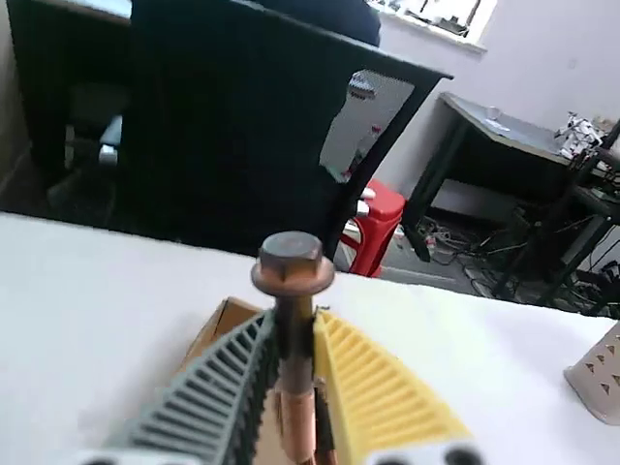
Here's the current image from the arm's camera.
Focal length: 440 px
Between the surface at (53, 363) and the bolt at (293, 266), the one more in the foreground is the bolt at (293, 266).
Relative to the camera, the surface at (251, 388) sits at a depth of 10cm.
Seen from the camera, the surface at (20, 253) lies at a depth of 40cm.
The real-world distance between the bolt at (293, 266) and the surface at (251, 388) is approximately 3cm.
